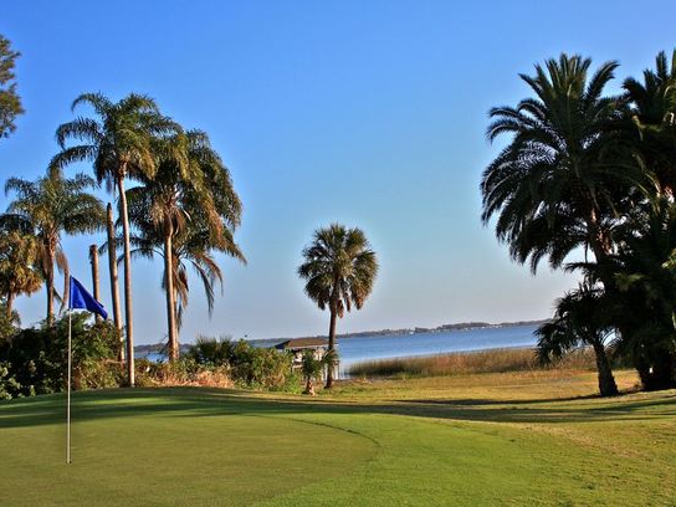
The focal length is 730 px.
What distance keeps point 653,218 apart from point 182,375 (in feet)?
68.5

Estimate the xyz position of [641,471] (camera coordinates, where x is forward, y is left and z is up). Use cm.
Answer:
(978, -413, -296)

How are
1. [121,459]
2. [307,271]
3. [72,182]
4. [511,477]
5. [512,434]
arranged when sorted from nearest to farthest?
1. [511,477]
2. [121,459]
3. [512,434]
4. [72,182]
5. [307,271]

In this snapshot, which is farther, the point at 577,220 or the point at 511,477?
the point at 577,220

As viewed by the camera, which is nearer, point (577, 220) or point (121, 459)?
point (121, 459)

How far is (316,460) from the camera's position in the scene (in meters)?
10.0

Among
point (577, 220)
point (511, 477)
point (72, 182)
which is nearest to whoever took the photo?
point (511, 477)

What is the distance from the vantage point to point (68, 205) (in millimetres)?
39747

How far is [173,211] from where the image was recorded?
117 ft

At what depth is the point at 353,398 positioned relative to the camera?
29.3 metres

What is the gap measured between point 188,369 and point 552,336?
16499 mm

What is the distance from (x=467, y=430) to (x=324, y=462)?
4.44 metres

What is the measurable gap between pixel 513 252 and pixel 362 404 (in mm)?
13246

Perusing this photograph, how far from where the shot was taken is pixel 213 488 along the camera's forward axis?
27.7 ft

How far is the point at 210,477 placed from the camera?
911 centimetres

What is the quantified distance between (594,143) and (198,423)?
21217mm

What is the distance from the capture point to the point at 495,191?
102 feet

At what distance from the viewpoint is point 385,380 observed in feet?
178

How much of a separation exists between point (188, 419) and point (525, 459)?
7.88 metres

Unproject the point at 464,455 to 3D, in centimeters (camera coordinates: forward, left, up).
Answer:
(1053, -184, -294)

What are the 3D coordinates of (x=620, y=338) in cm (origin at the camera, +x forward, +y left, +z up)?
(2891, -1135, -342)

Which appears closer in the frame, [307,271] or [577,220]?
[577,220]

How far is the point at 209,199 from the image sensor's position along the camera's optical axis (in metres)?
36.2
